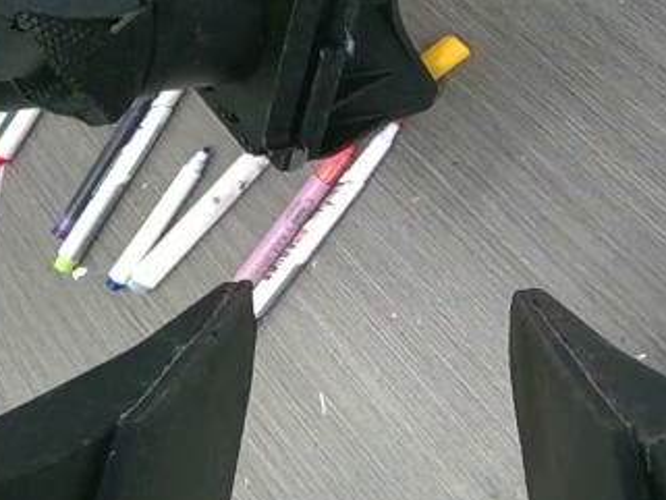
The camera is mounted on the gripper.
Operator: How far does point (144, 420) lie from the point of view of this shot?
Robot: It's 8.8 centimeters away.
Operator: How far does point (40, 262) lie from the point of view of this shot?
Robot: It's 44.0 centimeters away.
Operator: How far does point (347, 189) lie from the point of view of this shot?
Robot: It's 36.1 centimeters away.
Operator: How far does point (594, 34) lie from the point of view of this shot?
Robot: It's 32.8 centimeters away.
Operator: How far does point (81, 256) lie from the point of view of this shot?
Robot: It's 42.6 centimeters away.
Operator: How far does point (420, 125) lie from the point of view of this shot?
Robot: It's 35.7 centimeters away.
